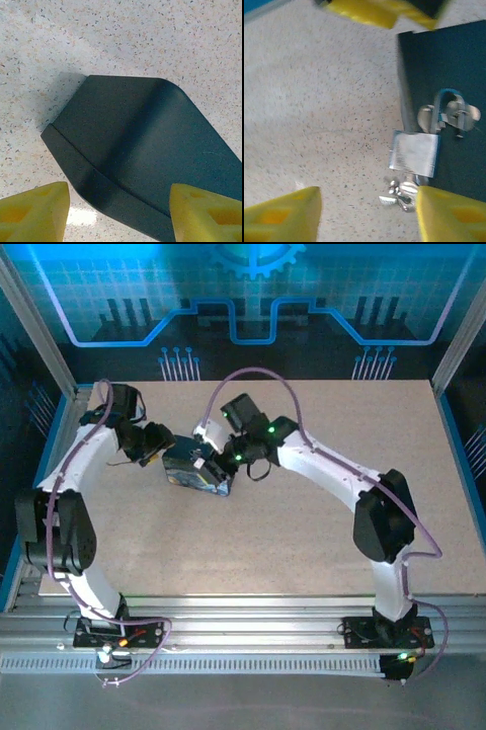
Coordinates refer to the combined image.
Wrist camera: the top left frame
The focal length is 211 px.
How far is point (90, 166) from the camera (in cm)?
10.8
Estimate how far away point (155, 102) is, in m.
0.110
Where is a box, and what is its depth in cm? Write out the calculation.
Location: (148, 149)
Edge pixels: (94, 207), (204, 117)
Apparent size = sqrt((204 - 94)^2 + (207 - 117)^2) = 142 px
Actual size ≈ 7.9 cm
Depth = focal length * actual size / apparent size = 211 * 7.9 / 142 = 11.7 cm
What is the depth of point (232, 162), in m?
0.146
